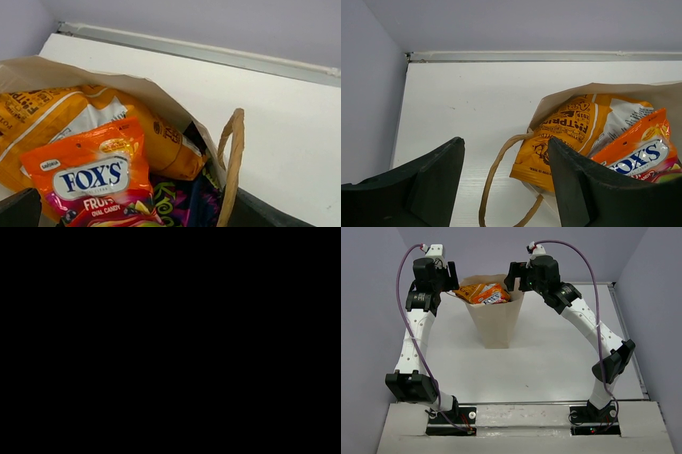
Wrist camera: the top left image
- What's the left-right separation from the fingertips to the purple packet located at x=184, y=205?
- right: 4.9cm
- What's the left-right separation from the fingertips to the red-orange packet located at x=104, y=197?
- left: 2.9cm
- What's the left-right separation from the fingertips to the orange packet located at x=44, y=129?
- left: 8.8cm
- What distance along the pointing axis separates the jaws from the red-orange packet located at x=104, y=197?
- around 7.4cm
